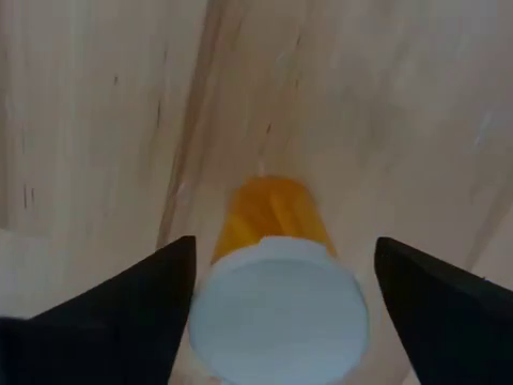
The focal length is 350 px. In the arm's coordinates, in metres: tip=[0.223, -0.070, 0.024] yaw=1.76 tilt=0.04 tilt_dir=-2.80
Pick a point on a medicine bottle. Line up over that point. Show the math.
Medicine bottle: at (277, 299)
Where the gripper would land: (291, 256)
Offset right in the image ≈ -0.006 m
Offset up in the image ≈ 0.004 m
Image right, in the arm's axes = (cos(yaw), sin(yaw)) = (cos(1.76), sin(1.76)) = (-0.188, 0.982)
Image up, in the arm's axes = (-sin(yaw), cos(yaw)) = (-0.982, -0.188)
Move = offset right · image right + offset up · image up = -0.006 · (-0.188, 0.982) + 0.004 · (-0.982, -0.188) = (-0.003, -0.007) m
Target = tip + move = (0.223, -0.070) + (-0.003, -0.007) = (0.220, -0.077) m
Length of the move = √((-0.003)² + (-0.007)²) = 0.008 m
Lined up already (within 0.02 m)? 0.008 < 0.02, so yes
